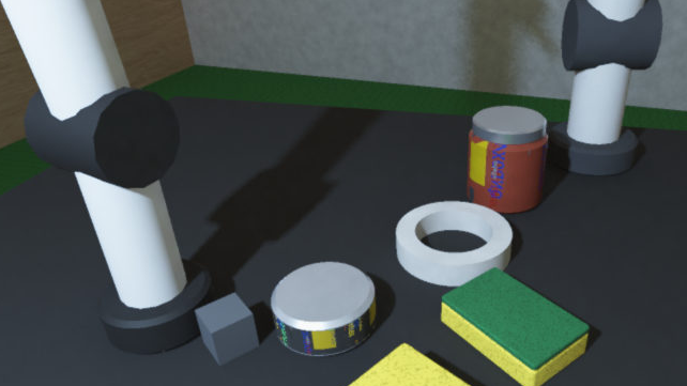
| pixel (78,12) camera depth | 35.3 centimetres. |
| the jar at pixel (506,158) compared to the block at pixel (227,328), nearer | The block. |
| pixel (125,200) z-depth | 41.4 centimetres. |
